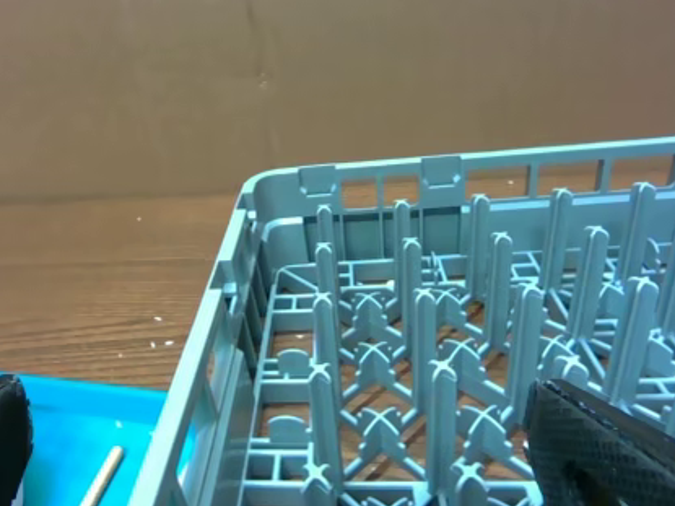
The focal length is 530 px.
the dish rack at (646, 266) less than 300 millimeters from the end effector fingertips Nope.
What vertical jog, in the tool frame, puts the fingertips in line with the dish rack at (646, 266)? Down by 12.4 centimeters.
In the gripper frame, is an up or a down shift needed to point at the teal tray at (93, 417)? Down.
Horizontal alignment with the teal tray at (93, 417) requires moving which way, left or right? Left.
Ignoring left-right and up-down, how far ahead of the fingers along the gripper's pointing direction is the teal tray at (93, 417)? 18.2 centimeters.
